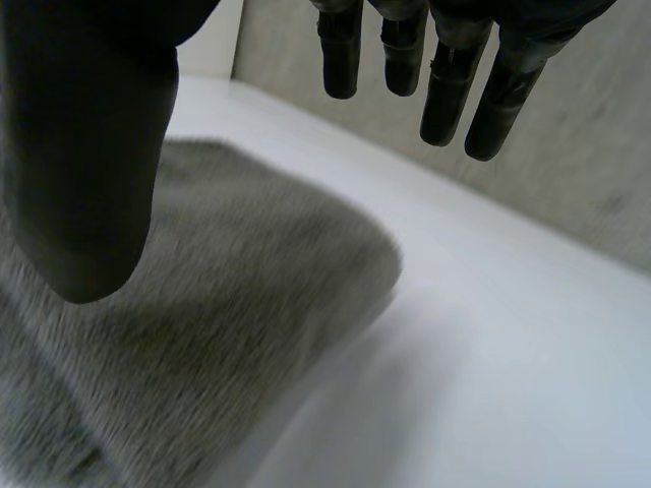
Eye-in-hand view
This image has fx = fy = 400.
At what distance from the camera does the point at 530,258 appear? Approximately 0.472 m
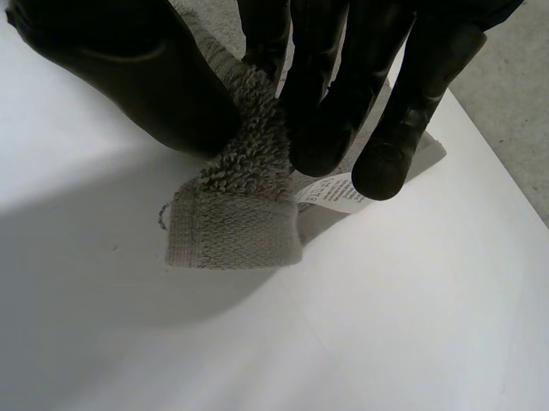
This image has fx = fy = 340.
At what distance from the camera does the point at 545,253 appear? Approximately 0.498 m
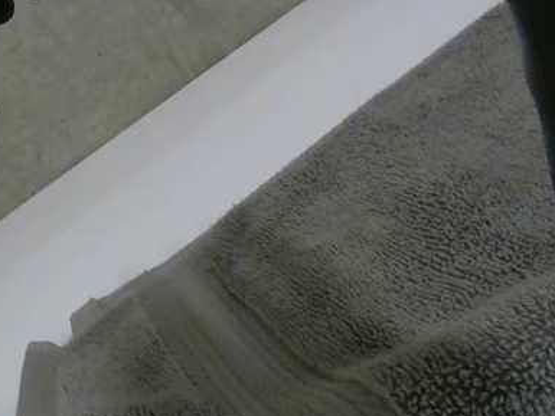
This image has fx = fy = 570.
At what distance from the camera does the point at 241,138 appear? Approximately 0.471 m
